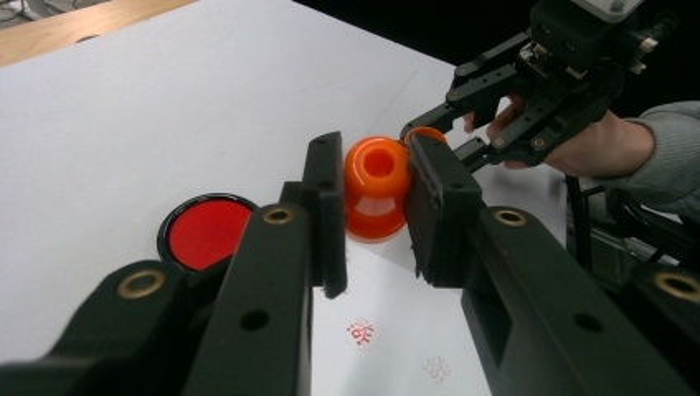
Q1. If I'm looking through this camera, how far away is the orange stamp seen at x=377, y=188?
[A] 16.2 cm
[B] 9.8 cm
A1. [B] 9.8 cm

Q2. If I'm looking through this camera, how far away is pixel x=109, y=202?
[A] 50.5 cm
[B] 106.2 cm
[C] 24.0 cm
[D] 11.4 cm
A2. [C] 24.0 cm

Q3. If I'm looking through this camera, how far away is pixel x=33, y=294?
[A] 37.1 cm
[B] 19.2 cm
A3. [B] 19.2 cm

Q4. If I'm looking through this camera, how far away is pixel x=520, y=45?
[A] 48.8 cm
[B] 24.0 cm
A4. [B] 24.0 cm

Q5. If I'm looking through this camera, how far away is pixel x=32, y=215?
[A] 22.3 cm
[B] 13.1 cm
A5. [A] 22.3 cm

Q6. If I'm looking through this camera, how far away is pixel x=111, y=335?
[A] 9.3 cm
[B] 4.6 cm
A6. [B] 4.6 cm

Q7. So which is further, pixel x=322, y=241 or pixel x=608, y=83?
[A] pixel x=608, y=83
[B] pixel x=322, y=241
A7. [A] pixel x=608, y=83

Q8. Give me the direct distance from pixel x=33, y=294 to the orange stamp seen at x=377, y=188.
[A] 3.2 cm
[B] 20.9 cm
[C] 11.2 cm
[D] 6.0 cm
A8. [B] 20.9 cm

